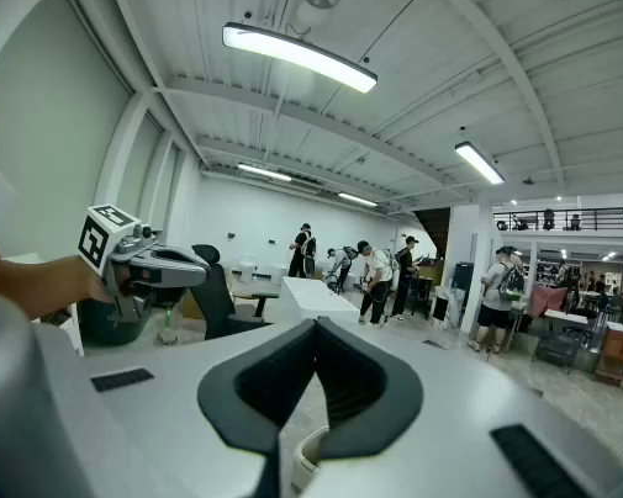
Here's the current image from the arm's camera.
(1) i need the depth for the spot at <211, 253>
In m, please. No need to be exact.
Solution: 1.59
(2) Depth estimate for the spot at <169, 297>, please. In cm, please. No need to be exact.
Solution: 25
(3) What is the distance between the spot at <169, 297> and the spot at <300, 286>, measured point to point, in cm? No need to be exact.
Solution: 281
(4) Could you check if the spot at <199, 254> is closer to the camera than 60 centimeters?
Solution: no
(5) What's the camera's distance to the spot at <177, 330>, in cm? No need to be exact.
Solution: 192
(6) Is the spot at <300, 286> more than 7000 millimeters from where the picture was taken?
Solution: no
